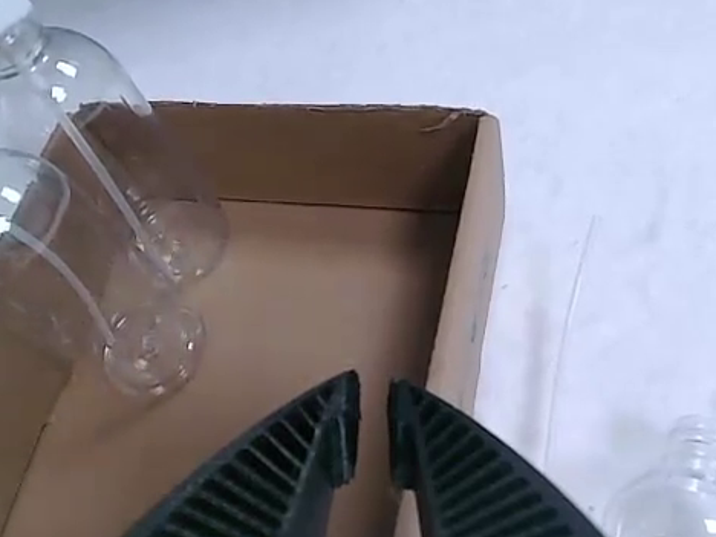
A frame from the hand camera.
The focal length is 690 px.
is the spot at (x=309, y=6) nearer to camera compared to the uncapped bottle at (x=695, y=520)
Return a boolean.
false
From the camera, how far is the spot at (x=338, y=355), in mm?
289 millimetres
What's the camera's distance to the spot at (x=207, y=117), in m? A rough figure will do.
0.29 metres
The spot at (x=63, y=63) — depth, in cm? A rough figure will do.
23 centimetres
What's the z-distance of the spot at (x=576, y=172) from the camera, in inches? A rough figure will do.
13 inches
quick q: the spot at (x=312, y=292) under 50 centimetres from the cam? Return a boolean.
true
